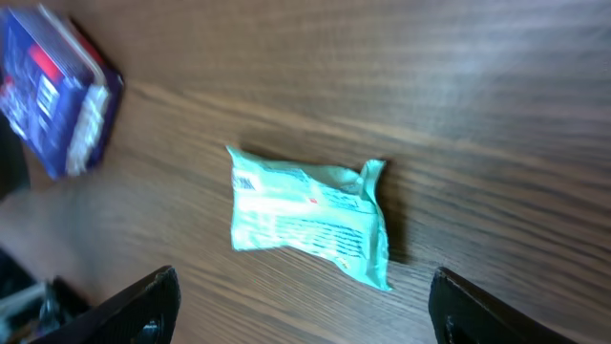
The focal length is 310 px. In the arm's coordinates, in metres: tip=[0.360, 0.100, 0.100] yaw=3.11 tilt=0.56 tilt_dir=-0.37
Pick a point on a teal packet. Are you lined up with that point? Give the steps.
Teal packet: at (306, 208)
Spot straight below the gripper: (395, 191)
Error right in the image ≈ -0.045 m
Error up in the image ≈ -0.011 m
Image right, in the arm's axes = (cos(yaw), sin(yaw)) = (cos(3.11), sin(3.11)) = (-1.000, 0.032)
Image up, in the arm's axes = (-sin(yaw), cos(yaw)) = (-0.032, -1.000)
Move = error right · image right + error up · image up = -0.045 · (-1.000, 0.032) + (-0.011) · (-0.032, -1.000) = (0.045, 0.010) m
Goal = tip + move = (0.360, 0.100) + (0.045, 0.010) = (0.405, 0.110) m
Length of the move = √(0.045² + 0.010²) = 0.046 m
Lined up (within 0.02 m)? 0.046 ≥ 0.02, so no
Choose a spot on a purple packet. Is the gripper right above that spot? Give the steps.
Purple packet: at (62, 87)
Spot straight below the gripper: (395, 191)
Error right in the image ≈ -0.284 m
Error up in the image ≈ 0.060 m
Image right, in the arm's axes = (cos(yaw), sin(yaw)) = (cos(3.11), sin(3.11)) = (-1.000, 0.032)
Image up, in the arm's axes = (-sin(yaw), cos(yaw)) = (-0.032, -1.000)
Move = error right · image right + error up · image up = -0.284 · (-1.000, 0.032) + 0.060 · (-0.032, -1.000) = (0.282, -0.069) m
Goal = tip + move = (0.360, 0.100) + (0.282, -0.069) = (0.642, 0.031) m
Length of the move = √(0.282² + (-0.069)²) = 0.290 m
Lined up (within 0.02 m)? 0.290 ≥ 0.02, so no
